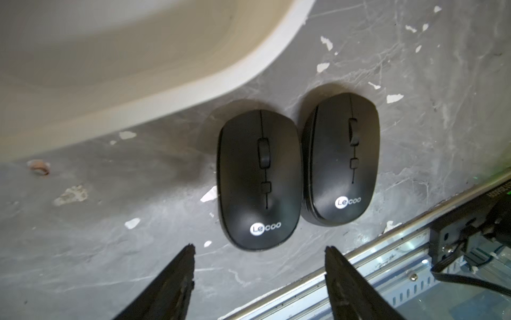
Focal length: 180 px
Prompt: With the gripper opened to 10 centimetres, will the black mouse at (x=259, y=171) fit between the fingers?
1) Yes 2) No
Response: 1

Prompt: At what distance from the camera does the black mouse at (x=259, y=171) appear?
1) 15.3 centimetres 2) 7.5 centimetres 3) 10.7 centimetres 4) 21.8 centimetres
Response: 3

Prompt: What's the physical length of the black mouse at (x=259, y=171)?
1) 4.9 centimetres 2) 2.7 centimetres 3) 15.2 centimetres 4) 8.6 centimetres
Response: 4

